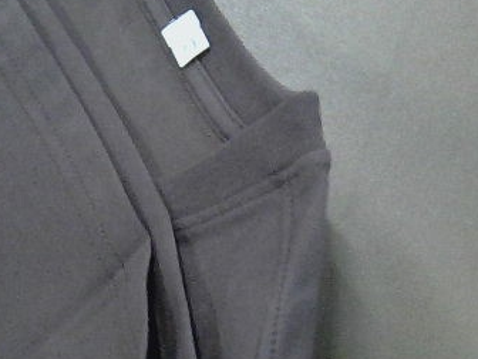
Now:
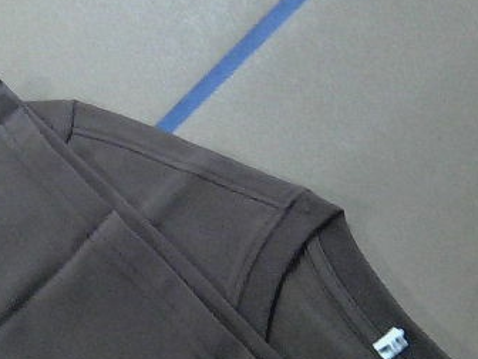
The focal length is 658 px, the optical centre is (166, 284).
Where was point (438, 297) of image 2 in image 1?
[370, 19]
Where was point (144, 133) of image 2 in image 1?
out of view
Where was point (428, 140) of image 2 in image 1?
out of view
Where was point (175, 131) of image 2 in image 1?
out of view
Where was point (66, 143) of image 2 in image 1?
out of view
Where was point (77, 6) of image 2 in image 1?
out of view
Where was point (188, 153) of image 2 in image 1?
out of view
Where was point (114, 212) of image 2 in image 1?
out of view
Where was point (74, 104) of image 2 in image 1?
out of view
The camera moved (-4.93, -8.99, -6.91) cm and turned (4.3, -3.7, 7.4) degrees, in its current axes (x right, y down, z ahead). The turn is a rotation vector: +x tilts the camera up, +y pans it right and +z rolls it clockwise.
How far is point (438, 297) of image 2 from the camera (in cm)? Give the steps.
In image 1: (370, 19)
Lens distortion: small
Corrected for the turn = (370, 19) rotated by (-4.3, 3.7, -7.4) degrees = (378, 44)
Disparity in y = 44 - 297 = -253 px
Pixels from centre = 44 - 284 = -240 px
Depth = (focal length × move down - pixels from centre × move ahead) / disparity = (658 × (-8.99) - (-240) × (-6.91)) / (-253) = (-5915.42 - 1658.4) / (-253) = -7573.82 / (-253) = 29.9 cm
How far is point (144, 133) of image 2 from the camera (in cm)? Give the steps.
In image 1: out of view, so can't triangulate
Depth ≈ 34.8 cm
